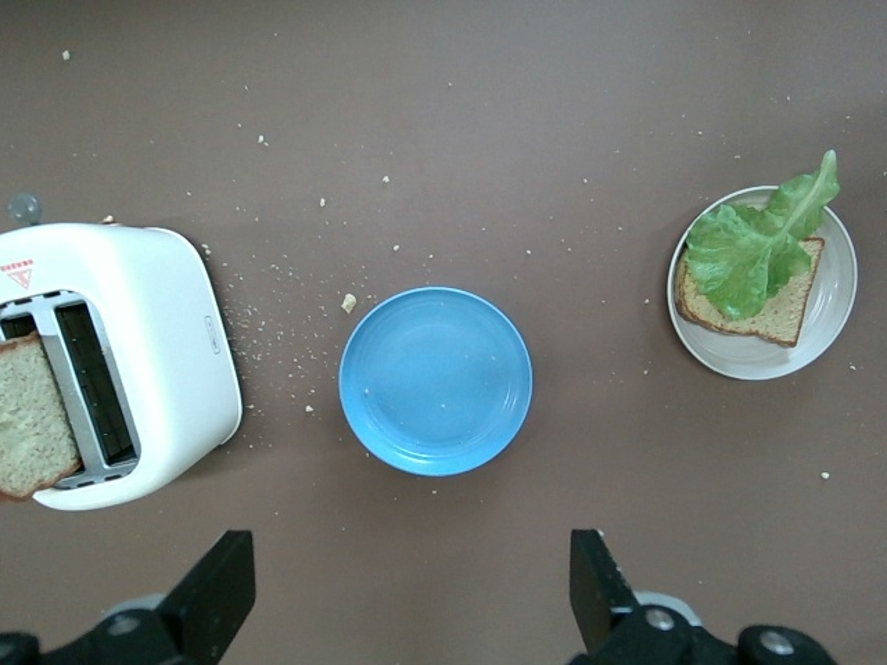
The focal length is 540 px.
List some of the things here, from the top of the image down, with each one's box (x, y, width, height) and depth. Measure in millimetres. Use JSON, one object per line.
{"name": "green lettuce leaf", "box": [686, 151, 154, 169], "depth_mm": 519}
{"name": "white plate", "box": [667, 186, 191, 194], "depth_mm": 557}
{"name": "white toaster", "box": [0, 223, 243, 287], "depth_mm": 400}
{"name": "bread slice", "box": [675, 238, 150, 110], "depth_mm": 548}
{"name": "blue plate", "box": [340, 287, 192, 190], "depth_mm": 568}
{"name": "bread slice", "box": [0, 331, 80, 169], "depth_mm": 384}

